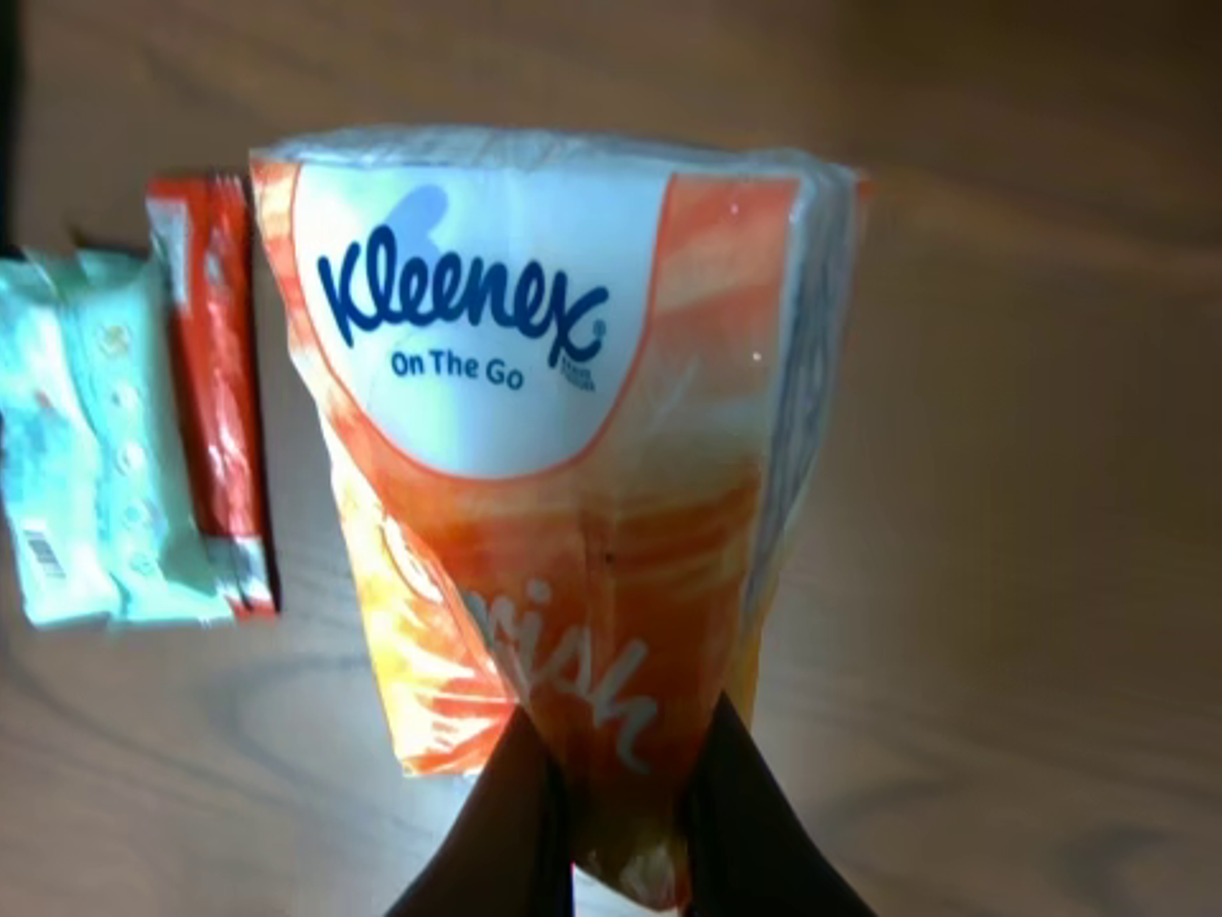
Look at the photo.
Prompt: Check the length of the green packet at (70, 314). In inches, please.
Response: roughly 5.1 in

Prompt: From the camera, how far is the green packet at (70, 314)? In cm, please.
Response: roughly 26.7 cm

